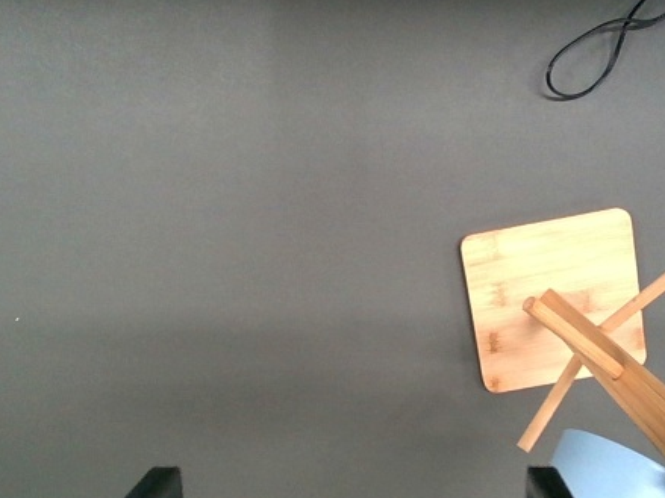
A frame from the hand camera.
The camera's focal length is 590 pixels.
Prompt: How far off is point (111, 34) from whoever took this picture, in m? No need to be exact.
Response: 0.57 metres.

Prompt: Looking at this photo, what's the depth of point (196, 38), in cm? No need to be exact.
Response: 56 centimetres.

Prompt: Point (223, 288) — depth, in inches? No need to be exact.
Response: 23 inches.

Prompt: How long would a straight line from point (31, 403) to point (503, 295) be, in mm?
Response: 501 millimetres.

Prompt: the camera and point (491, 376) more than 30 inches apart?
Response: No.

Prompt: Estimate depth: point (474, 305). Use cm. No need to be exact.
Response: 56 centimetres.

